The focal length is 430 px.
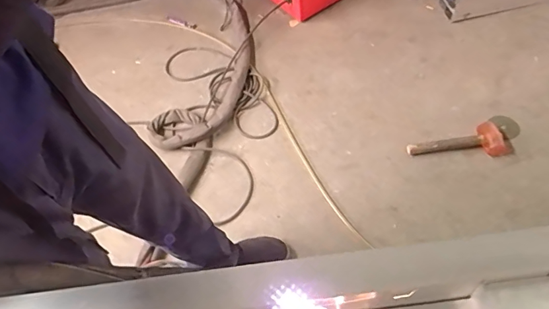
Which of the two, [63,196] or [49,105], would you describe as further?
[63,196]

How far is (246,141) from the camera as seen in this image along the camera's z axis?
5.042 ft

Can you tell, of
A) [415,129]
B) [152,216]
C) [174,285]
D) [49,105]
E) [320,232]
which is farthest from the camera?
[415,129]

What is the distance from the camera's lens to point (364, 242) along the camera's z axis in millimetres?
1280

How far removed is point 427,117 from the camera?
1567 mm

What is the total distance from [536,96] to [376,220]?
2.676 feet

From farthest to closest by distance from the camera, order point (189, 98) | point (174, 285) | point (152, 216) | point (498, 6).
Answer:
point (498, 6), point (189, 98), point (152, 216), point (174, 285)

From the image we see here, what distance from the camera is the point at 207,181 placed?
1.446 meters

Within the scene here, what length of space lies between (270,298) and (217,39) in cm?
166.5

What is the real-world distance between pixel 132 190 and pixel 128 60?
4.364 feet

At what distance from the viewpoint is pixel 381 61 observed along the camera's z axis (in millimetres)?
1764

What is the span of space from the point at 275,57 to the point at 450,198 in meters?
0.892

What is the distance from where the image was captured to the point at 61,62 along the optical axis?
475mm

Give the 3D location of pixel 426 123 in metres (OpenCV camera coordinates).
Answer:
(0.542, -0.112, 1.536)

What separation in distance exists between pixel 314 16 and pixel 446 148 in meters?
0.857

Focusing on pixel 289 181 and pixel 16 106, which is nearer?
pixel 16 106

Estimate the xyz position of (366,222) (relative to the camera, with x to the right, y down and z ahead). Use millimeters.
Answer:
(283, 207, 1319)

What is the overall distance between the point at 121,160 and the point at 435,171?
112.1 cm

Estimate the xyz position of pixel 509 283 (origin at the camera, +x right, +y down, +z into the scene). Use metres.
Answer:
(0.209, 0.115, 0.384)

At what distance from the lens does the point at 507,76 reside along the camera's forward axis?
1666 mm

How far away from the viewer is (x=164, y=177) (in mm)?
768

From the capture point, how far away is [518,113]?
1.549 metres

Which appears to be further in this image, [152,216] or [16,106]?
[152,216]
